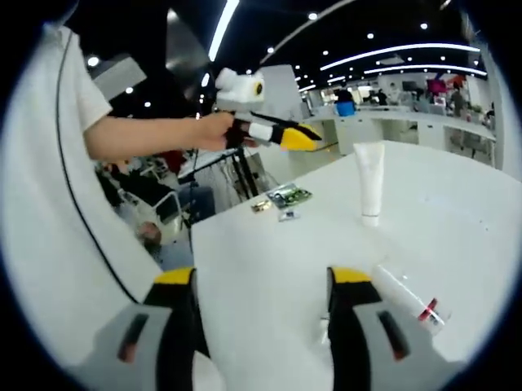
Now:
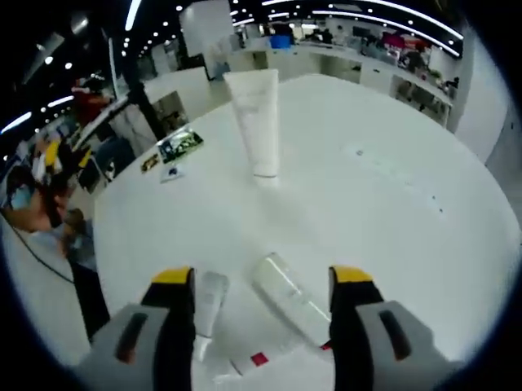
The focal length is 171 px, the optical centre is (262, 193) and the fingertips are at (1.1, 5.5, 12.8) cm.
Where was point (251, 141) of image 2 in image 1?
[367, 189]
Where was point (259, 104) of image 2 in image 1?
[374, 163]
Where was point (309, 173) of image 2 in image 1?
[398, 215]
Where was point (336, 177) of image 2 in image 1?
[417, 216]
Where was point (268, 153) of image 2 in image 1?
[376, 198]
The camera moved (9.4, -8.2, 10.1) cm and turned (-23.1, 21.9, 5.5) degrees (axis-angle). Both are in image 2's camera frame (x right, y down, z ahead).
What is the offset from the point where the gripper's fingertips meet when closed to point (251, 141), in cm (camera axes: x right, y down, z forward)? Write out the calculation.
In image 1: (367, 189)
Lens distortion: too large to triangulate
Depth by eye ≈ 21.5 cm
Right of the camera ≈ -1.4 cm
Down from the camera ≈ -6.8 cm
Offset = (right, down, depth) - fingertips = (-1.4, -6.8, 21.5) - (1.1, 5.5, 12.8) = (-2.5, -12.3, 8.7) cm
Is that point where the fingertips would close? no
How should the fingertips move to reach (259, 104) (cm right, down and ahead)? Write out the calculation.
In image 1: (374, 163)
Lens distortion: too large to triangulate
Depth by eye ≈ 17.4 cm
Right of the camera ≈ -0.3 cm
Down from the camera ≈ -10.0 cm
Offset = (right, down, depth) - fingertips = (-0.3, -10.0, 17.4) - (1.1, 5.5, 12.8) = (-1.4, -15.5, 4.6) cm
Is that point where the fingertips would close? no
